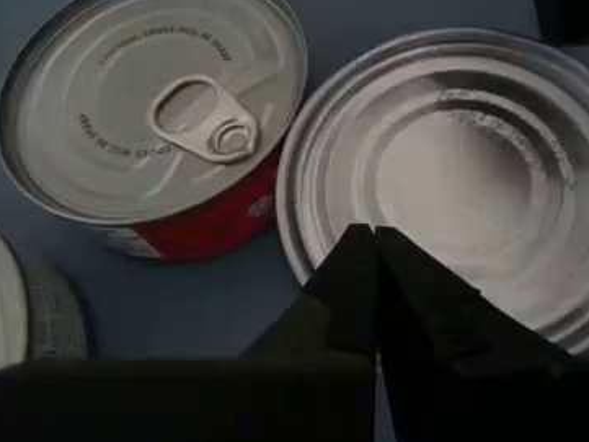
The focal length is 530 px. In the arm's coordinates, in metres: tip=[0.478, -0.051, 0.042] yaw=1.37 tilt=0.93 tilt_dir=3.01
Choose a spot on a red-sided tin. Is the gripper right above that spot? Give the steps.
Red-sided tin: at (160, 108)
Going straight down, the gripper lands at: (384, 299)
Error right in the image: about -0.052 m
Error up in the image: about 0.039 m
Image right, in the arm's axes = (cos(yaw), sin(yaw)) = (cos(1.37), sin(1.37)) = (0.199, 0.980)
Image up, in the arm's axes = (-sin(yaw), cos(yaw)) = (-0.980, 0.199)
Move = error right * image right + error up * image up = -0.052 * (0.199, 0.980) + 0.039 * (-0.980, 0.199) = (-0.049, -0.043) m
Target = tip + move = (0.478, -0.051) + (-0.049, -0.043) = (0.429, -0.094) m
Distance to move = sqrt((-0.049)^2 + (-0.043)^2) = 0.065 m
Lined up (within 0.02 m)? 0.065 >= 0.02, so no
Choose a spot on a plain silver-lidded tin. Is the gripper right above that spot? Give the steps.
Plain silver-lidded tin: at (469, 183)
Going straight down, the gripper lands at: (384, 299)
Error right in the image: about 0.018 m
Error up in the image: about 0.010 m
Image right, in the arm's axes = (cos(yaw), sin(yaw)) = (cos(1.37), sin(1.37)) = (0.199, 0.980)
Image up, in the arm's axes = (-sin(yaw), cos(yaw)) = (-0.980, 0.199)
Move = error right * image right + error up * image up = 0.018 * (0.199, 0.980) + 0.010 * (-0.980, 0.199) = (-0.006, 0.020) m
Target = tip + move = (0.478, -0.051) + (-0.006, 0.020) = (0.472, -0.031) m
Distance to move = sqrt((-0.006)^2 + 0.020^2) = 0.021 m
Lined up (within 0.02 m)? 0.021 >= 0.02, so no
